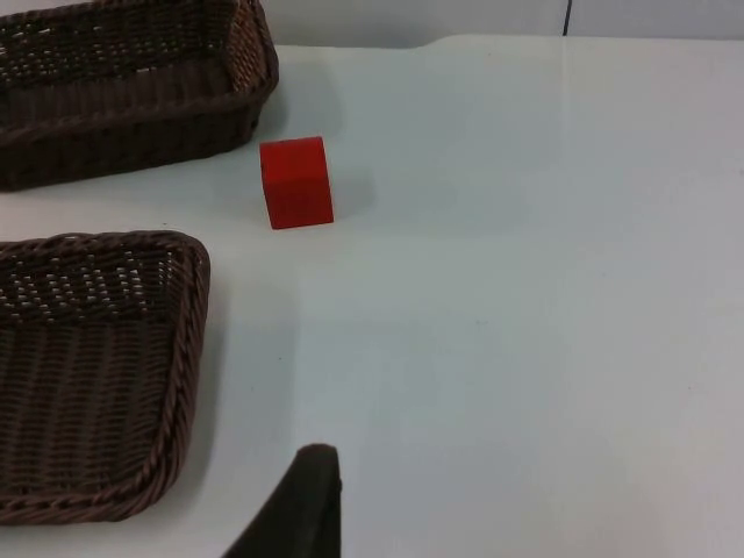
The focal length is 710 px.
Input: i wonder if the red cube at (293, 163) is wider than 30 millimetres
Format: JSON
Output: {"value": true}
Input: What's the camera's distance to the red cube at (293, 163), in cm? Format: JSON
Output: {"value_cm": 53.4}
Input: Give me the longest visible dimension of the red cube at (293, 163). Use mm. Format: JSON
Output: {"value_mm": 67}
